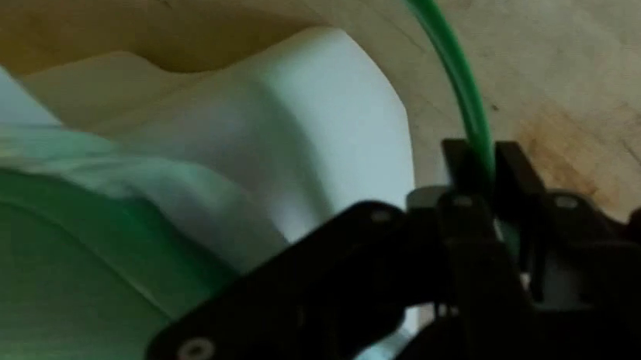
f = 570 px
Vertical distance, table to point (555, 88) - 0.0cm
